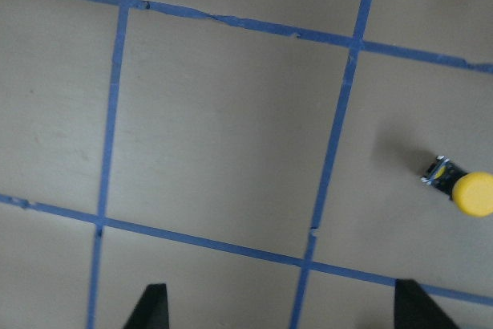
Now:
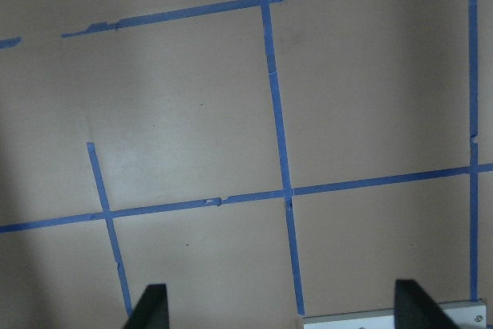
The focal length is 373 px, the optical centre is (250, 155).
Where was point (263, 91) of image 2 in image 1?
[100, 100]
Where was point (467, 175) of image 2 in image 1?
[297, 268]
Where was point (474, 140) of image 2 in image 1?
[313, 233]
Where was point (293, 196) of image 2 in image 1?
[106, 227]
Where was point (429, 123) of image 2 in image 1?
[269, 197]
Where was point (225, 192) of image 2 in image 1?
[34, 197]
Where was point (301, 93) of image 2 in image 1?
[140, 117]
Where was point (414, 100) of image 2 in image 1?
[258, 167]
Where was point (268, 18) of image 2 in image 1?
[124, 24]
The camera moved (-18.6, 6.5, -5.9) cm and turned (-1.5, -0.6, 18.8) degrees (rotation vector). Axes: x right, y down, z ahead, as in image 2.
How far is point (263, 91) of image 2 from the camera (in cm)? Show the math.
In image 1: (100, 100)
Lens distortion: small
Without the rotation = (100, 100) rotated by (1.5, 0.6, -18.8) degrees = (93, 141)
Parallax in x = 93 − 263 = -170 px
Pixels from centre = 93 − 250 = -157 px
Depth = (focal length × move right − pixels from centre × move ahead) ÷ parallax = (373 × (-18.6) − (-157) × (-5.9)) ÷ (-170) = (-6937.8 − 926.3) ÷ (-170) = -7864.1 ÷ (-170) = 46.3 cm
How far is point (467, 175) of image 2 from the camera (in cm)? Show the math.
In image 1: (297, 268)
Lens distortion: small
Without the rotation = (297, 268) rotated by (1.5, 0.6, -18.8) degrees = (333, 236)
Parallax in x = 333 − 467 = -134 px
Pixels from centre = 333 − 250 = 83 px
Depth = (focal length × move right − pixels from centre × move ahead) ÷ parallax = (373 × (-18.6) − 83 × (-5.9)) ÷ (-134) = (-6937.8 − (-489.7)) ÷ (-134) = -6448.1 ÷ (-134) = 48.1 cm
